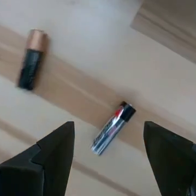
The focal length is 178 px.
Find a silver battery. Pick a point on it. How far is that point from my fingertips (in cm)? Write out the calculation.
Where the fingertips would meet: at (109, 129), depth ~ 10.9 cm
Silver battery: at (112, 129), depth ~ 14.2 cm
Ahead = object depth - fingertip depth = 14.2 - 10.9 = 3.3 cm
Right of the fingertips ~ 0.6 cm
Down from the fingertips ~ 0.6 cm
Distance = sqrt(ahead**2 + right**2 + down**2) = sqrt(3.3**2 + 0.6**2 + 0.6**2) = 3.4 cm
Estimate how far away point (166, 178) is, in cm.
7.9
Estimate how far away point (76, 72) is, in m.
0.152
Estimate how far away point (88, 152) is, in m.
0.159
